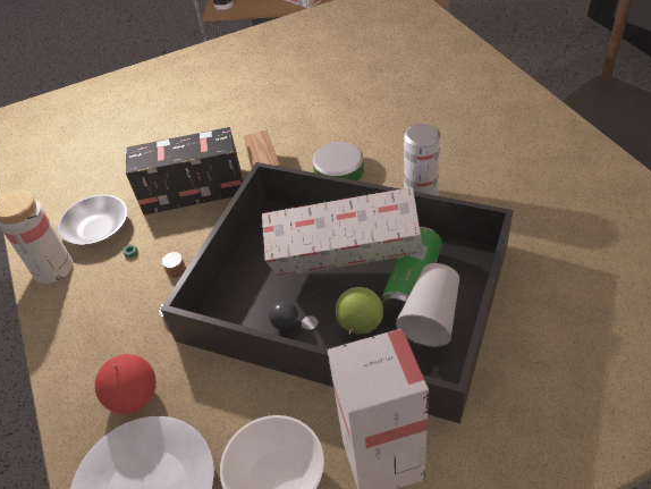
The distance between the lens and pixel (234, 47) is 1417 millimeters.
The box at (184, 170) has a depth from the camera of 1041 millimeters.
The bowl at (92, 220) appears at a camera distance of 1089 millimeters.
The cylinder at (174, 264) sits 979 millimeters from the camera.
